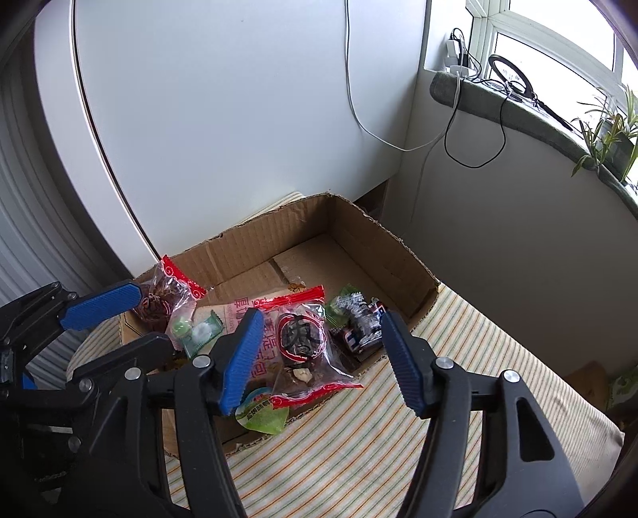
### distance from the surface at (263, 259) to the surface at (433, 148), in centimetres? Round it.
50 centimetres

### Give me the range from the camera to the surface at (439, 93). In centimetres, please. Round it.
42 centimetres

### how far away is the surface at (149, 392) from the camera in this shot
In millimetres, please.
57 millimetres

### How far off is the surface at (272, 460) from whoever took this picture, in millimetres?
144 millimetres

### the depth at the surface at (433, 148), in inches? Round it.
21 inches

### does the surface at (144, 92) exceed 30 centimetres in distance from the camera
no

